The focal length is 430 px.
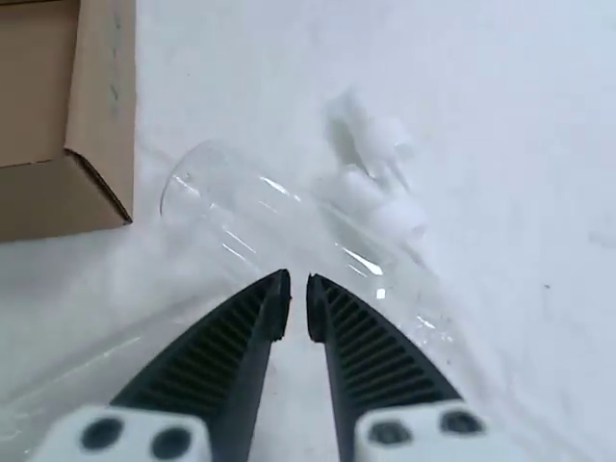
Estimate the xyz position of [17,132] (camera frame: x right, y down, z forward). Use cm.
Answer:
(-13.8, -4.6, 20.0)

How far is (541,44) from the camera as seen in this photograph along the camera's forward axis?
9.81 inches

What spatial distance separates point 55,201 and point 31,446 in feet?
0.279

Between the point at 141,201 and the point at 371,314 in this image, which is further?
the point at 141,201

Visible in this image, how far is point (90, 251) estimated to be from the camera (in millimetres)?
180

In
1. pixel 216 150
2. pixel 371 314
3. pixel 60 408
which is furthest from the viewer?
pixel 216 150

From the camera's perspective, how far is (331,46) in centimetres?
23.9

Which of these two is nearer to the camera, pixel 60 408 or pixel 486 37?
pixel 60 408

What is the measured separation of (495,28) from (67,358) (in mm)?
272

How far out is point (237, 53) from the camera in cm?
23.3

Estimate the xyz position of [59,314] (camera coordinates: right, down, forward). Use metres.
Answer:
(-0.099, 0.032, 0.168)

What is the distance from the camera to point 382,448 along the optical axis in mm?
72

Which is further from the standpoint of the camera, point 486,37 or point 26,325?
point 486,37

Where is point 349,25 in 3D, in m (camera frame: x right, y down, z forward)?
(0.019, -0.117, 0.247)

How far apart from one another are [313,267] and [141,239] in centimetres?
7.4

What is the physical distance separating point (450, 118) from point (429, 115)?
11 mm

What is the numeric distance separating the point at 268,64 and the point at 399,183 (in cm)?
9.7

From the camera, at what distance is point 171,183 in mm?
197

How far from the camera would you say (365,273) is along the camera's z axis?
7.18 inches

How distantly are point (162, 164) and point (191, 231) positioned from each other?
0.038 m

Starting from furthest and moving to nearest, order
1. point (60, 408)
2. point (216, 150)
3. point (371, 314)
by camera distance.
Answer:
point (216, 150) > point (60, 408) > point (371, 314)

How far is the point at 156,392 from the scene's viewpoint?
0.278 ft

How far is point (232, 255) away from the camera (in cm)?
18.3
